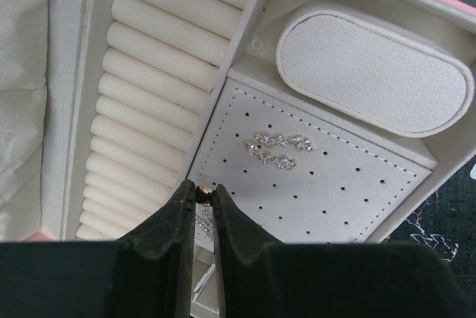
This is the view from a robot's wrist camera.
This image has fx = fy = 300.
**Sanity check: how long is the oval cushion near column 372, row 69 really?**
71 mm

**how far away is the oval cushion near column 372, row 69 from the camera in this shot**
109 mm

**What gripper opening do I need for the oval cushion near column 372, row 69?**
34 mm

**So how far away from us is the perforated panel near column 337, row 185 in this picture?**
143 mm

